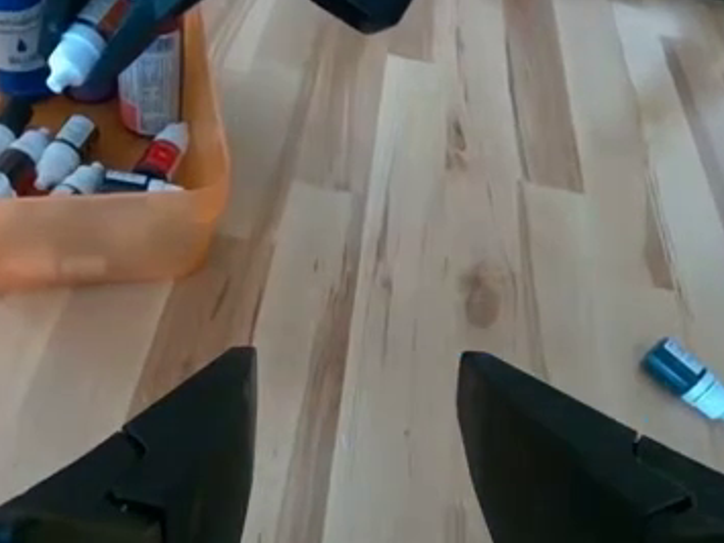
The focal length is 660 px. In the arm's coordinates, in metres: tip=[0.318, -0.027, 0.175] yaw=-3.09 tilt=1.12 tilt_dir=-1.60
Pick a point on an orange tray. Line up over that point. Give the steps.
Orange tray: at (72, 231)
Spot straight below the gripper: below the picture
Gap right in the picture ~ -0.091 m
Gap up in the picture ~ 0.137 m
Picture right, in the arm's axes = (cos(yaw), sin(yaw)) = (cos(-3.09), sin(-3.09)) = (-0.999, -0.052)
Picture up, in the arm's axes = (-sin(yaw), cos(yaw)) = (0.052, -0.999)
Move = gap right * picture right + gap up * picture up = -0.091 * (-0.999, -0.052) + 0.137 * (0.052, -0.999) = (0.098, -0.132) m
New position = tip + move = (0.318, -0.027) + (0.098, -0.132) = (0.416, -0.159) m
Length of the move = sqrt(0.098**2 + (-0.132)**2) = 0.164 m
Lined up to begin with (within 0.02 m)? 0.164 >= 0.02, so no
